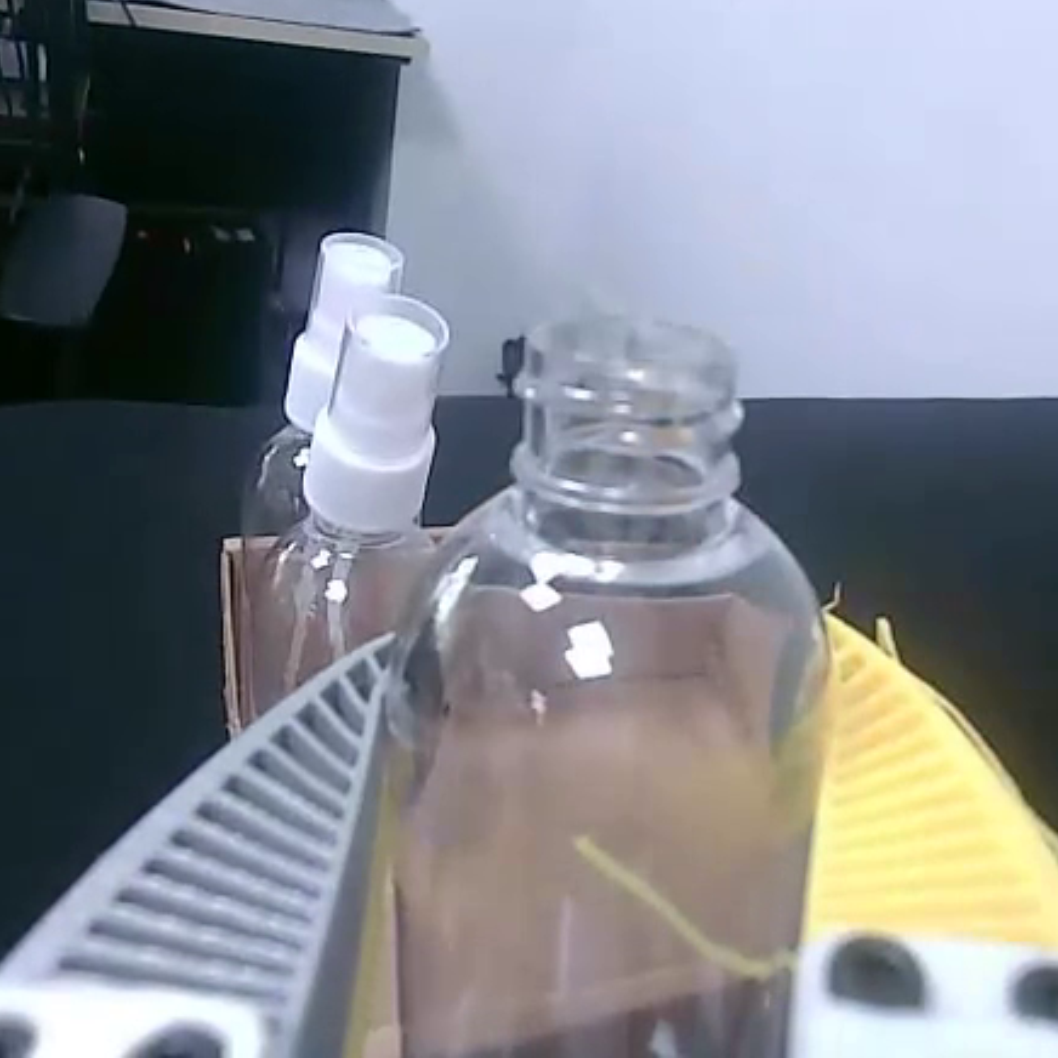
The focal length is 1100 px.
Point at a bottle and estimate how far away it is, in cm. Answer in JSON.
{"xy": [605, 736], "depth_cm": 9.6}
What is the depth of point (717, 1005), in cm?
9.7
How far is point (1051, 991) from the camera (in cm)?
7.6
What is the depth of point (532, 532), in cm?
10.5
